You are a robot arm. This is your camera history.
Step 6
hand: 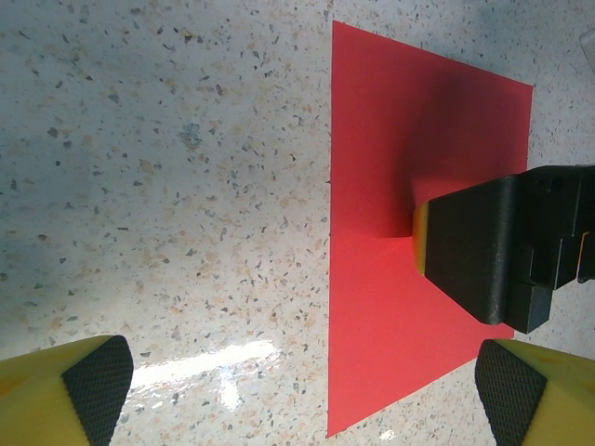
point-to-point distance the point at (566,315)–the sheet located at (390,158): 12.1 inches
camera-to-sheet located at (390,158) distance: 7.3 inches
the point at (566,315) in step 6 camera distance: 14.1 inches
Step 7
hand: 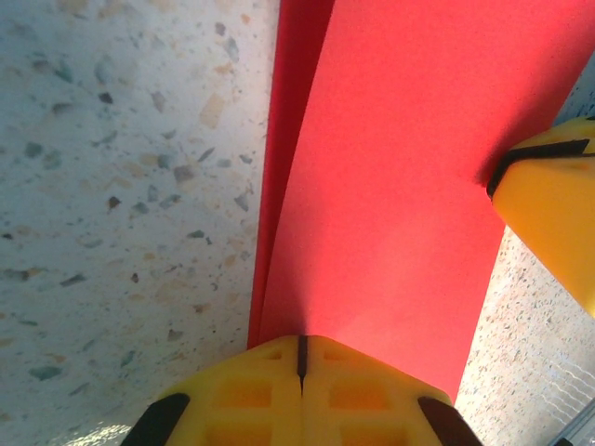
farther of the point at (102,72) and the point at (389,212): the point at (389,212)
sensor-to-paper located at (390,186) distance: 3.4 inches
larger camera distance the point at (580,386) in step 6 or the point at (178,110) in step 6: the point at (178,110) in step 6
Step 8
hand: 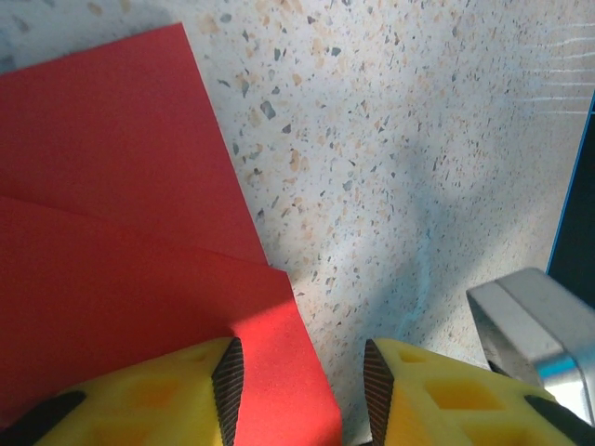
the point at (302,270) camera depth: 4.3 inches
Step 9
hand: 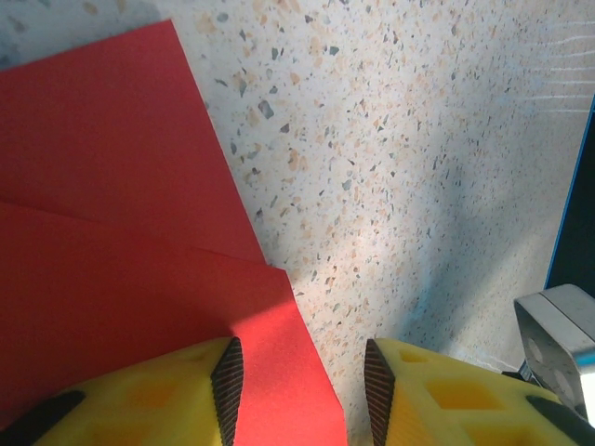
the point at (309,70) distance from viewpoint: 3.6 inches
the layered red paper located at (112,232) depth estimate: 2.5 inches
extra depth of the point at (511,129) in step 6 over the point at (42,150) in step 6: 6.1 inches
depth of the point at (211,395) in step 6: 5.5 inches
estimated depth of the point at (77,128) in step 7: 2.0 inches
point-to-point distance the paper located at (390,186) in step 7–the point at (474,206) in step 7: 1.6 inches
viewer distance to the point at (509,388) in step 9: 2.5 inches
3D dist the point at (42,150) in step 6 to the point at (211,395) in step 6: 4.1 inches
